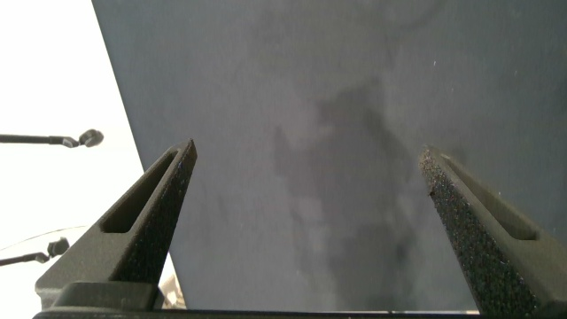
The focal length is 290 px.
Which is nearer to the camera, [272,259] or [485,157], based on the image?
[485,157]

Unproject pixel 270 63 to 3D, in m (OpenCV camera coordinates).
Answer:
(-0.012, -0.094, 0.281)

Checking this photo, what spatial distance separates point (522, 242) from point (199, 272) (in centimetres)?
35.2

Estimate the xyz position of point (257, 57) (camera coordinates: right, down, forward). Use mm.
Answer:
(-26, -100, 282)

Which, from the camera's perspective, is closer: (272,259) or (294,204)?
(294,204)

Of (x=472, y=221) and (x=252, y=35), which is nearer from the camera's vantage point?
(x=472, y=221)

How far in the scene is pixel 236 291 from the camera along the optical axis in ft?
1.16

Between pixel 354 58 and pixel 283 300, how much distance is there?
28.2 centimetres

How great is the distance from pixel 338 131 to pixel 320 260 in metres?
0.14

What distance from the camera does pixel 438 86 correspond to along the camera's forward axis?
25.4cm

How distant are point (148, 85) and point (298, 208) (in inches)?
8.36

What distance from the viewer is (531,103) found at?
24.1 centimetres

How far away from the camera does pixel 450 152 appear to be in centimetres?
26.5

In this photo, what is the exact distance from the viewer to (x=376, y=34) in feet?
0.84

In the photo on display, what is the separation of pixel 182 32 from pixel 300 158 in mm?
176

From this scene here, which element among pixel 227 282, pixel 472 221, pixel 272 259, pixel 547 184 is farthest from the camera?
pixel 227 282

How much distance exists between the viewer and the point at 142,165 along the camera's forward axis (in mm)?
343

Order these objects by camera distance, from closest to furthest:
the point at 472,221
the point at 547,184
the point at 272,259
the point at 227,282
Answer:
the point at 472,221 < the point at 547,184 < the point at 272,259 < the point at 227,282

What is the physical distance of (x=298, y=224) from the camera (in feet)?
1.04

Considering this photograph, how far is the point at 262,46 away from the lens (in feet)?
0.92

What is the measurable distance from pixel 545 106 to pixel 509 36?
6.6cm

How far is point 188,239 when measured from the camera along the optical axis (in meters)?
0.35

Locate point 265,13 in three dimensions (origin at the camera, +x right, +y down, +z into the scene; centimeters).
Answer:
(-1.7, -13.8, 27.1)
